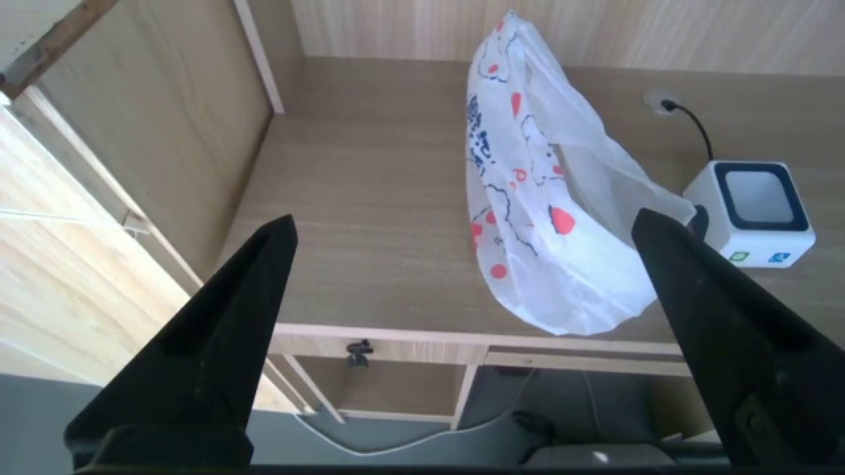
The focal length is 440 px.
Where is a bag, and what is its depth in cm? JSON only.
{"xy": [559, 257], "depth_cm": 42.1}
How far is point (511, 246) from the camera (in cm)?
45.1
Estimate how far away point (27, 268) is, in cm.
49.4
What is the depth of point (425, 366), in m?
1.034
